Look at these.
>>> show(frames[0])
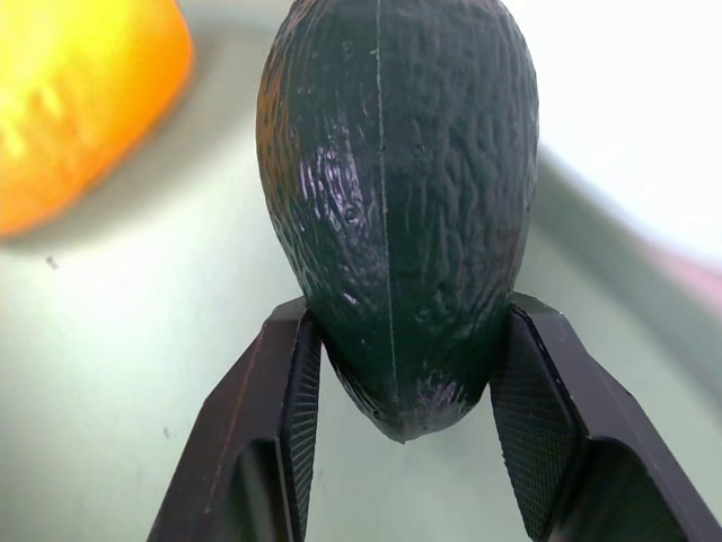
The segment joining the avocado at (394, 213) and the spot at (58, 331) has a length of 0.12 m.
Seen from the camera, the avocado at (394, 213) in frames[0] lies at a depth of 0.06 m.
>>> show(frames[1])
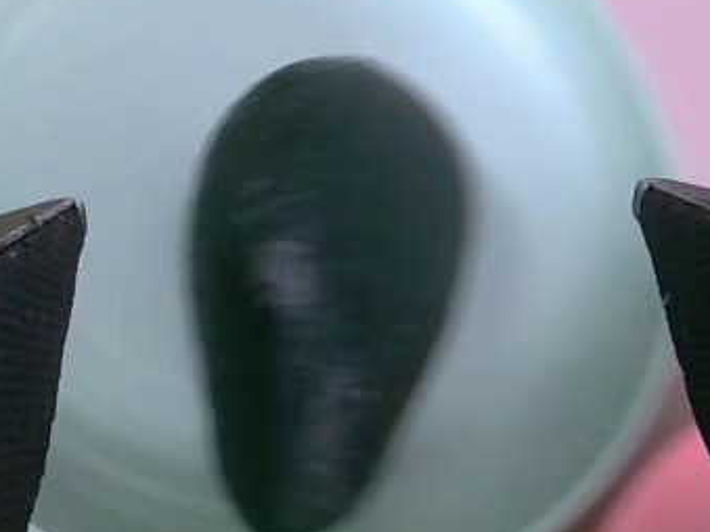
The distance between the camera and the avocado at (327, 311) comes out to 0.14 m.
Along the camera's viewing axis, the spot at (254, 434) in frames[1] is 0.14 m out.
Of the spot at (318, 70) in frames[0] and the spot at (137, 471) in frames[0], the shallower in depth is the spot at (318, 70) in frames[0].
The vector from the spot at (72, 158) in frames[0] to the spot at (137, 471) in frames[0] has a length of 0.08 m.
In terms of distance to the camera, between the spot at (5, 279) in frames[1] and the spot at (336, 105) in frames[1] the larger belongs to the spot at (336, 105) in frames[1].
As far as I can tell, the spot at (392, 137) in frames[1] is 0.16 m from the camera.
